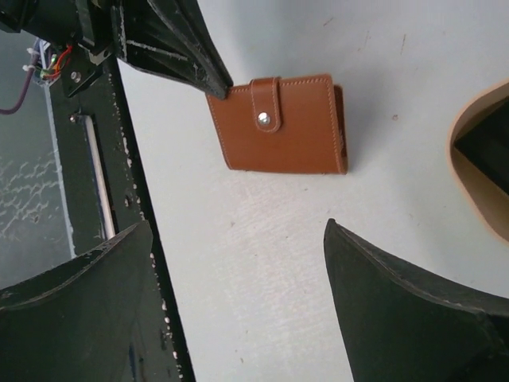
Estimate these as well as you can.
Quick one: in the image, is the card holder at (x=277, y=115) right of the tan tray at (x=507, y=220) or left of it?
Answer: Left.
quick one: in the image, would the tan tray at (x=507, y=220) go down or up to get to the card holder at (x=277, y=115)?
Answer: Up.
